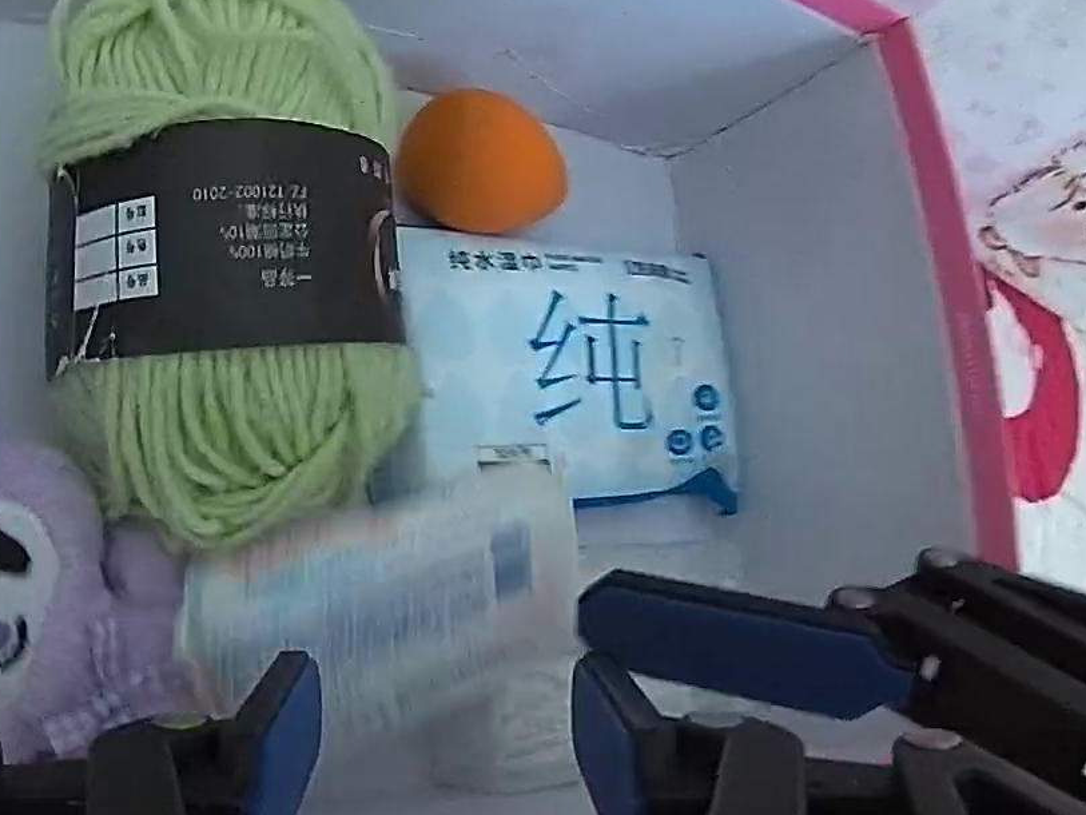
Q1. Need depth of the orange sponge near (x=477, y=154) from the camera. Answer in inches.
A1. 10in

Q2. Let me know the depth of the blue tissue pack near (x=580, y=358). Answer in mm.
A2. 273mm

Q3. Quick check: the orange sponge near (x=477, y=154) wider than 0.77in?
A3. yes

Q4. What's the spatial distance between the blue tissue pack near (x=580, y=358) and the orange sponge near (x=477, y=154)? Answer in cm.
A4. 6cm

